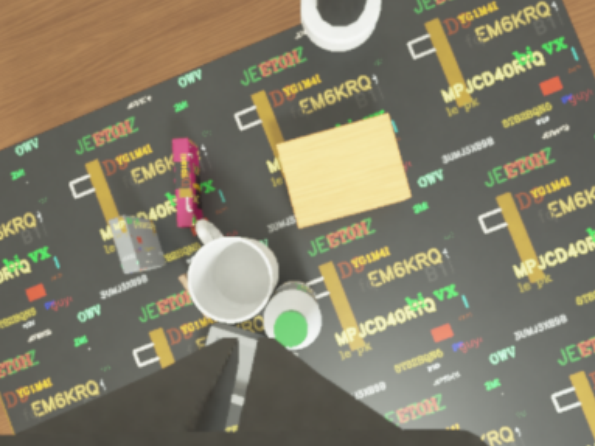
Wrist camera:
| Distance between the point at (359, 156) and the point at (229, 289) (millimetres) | 214 |
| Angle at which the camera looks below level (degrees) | 87 |
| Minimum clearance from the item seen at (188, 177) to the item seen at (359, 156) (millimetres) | 97 |
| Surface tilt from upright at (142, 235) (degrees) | 0 |
